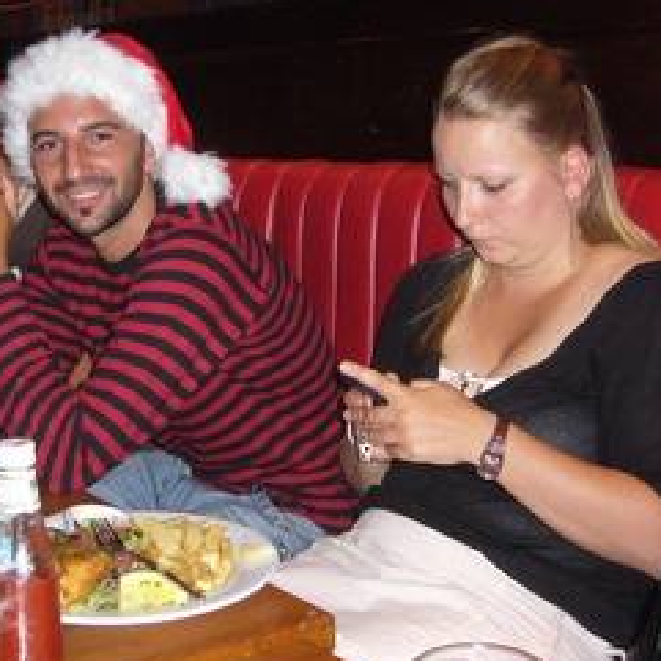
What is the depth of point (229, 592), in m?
1.179
